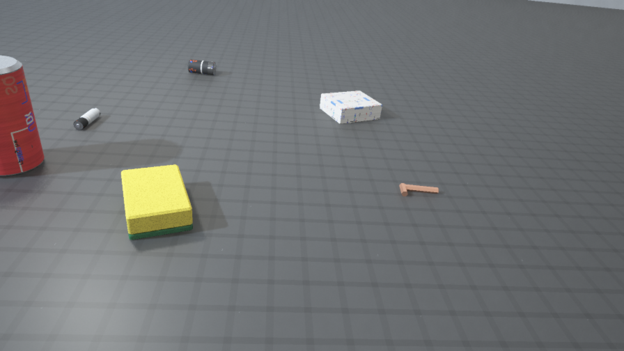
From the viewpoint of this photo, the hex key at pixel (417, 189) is 546 mm away.
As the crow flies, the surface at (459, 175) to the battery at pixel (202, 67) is 534 mm.
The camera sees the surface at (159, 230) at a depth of 425 mm.
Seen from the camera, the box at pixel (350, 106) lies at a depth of 713 mm.
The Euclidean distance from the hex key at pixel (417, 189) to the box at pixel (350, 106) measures 222 mm.
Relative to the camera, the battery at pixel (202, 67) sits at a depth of 852 mm.
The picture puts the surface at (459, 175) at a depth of 601 mm.
